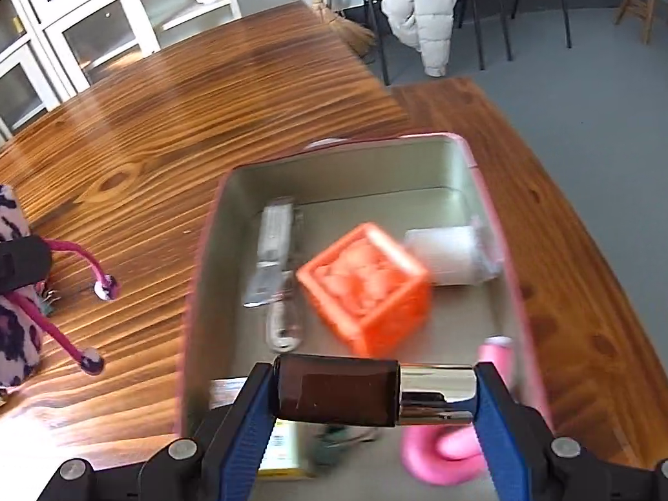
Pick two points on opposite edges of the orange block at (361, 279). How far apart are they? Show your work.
Physical size ≈ 6.9 cm
Opposite edges: (332, 245), (408, 334)
Apparent size = sqrt((408 - 332)^2 + (334 - 245)^2) = 117 px
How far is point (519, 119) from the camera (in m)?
1.534
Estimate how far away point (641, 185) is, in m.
1.270
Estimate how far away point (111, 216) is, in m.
0.357
